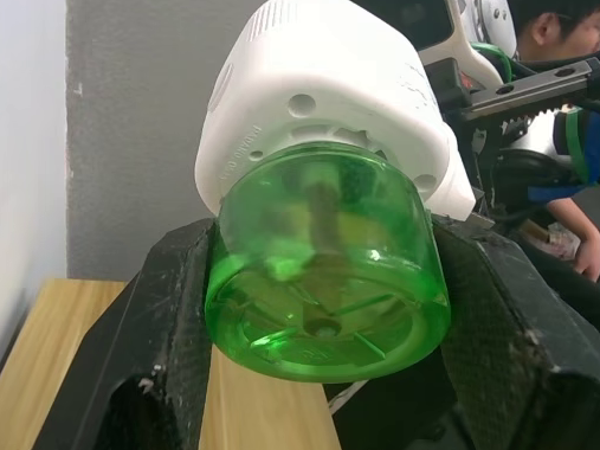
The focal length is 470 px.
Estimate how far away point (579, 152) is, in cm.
30.9
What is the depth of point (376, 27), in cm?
11.0
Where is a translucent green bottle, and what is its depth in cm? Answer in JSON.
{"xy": [327, 293], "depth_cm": 7.8}
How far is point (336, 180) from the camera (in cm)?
8.3
